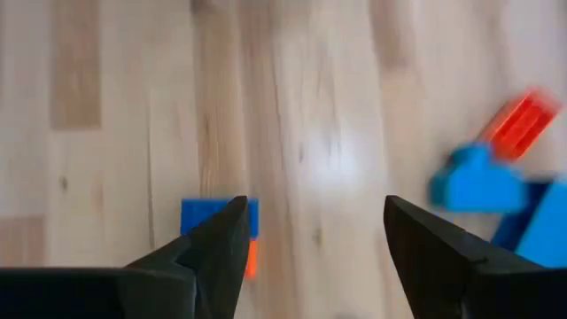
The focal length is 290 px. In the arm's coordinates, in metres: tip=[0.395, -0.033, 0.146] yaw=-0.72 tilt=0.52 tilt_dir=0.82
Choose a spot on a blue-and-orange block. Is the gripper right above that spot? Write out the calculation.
Blue-and-orange block: pixel (199, 212)
Spot straight below the gripper: (297, 209)
Gap right in the picture ≈ -0.082 m
Gap up in the picture ≈ -0.002 m
Picture right, in the arm's axes = (cos(yaw), sin(yaw)) = (cos(-0.72), sin(-0.72)) = (0.752, -0.659)
Picture up, in the arm's axes = (-sin(yaw), cos(yaw)) = (0.659, 0.752)
Move = gap right × picture right + gap up × picture up = -0.082 × (0.752, -0.659) + (-0.002) × (0.659, 0.752) = (-0.063, 0.053) m
Target = tip + move = (0.395, -0.033) + (-0.063, 0.053) = (0.332, 0.020) m
Length of the move = √((-0.063)² + 0.053²) = 0.082 m
Lined up (within 0.02 m)? 0.082 ≥ 0.02, so no
